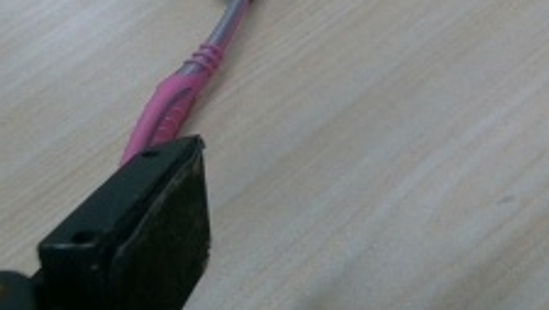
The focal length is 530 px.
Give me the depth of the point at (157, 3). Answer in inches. ~7.8 in.
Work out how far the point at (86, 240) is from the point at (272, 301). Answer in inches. ~2.9 in.
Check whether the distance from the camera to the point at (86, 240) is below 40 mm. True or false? False.
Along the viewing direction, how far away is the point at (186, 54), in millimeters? ~183 mm.
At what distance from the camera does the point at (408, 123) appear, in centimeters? ~14.9 cm.
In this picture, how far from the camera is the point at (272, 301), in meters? ~0.136 m.
